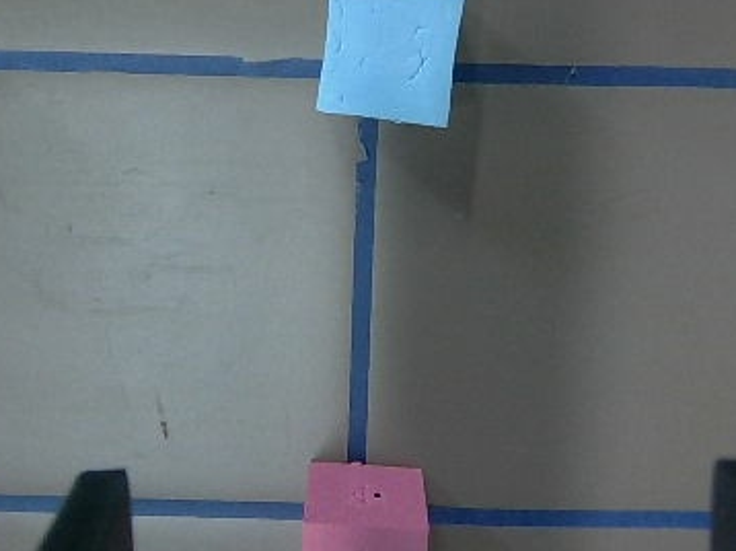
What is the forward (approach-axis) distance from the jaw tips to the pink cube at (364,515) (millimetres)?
In the pointing direction, the distance still to close between the jaws and the pink cube at (364,515) is 283 mm.
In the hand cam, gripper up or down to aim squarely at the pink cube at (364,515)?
In the wrist camera image, pointing straight at the pink cube at (364,515) requires the gripper to move down.
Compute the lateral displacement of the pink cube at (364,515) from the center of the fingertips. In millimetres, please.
Taken left-right from the claw, the pink cube at (364,515) is located 3 mm left.
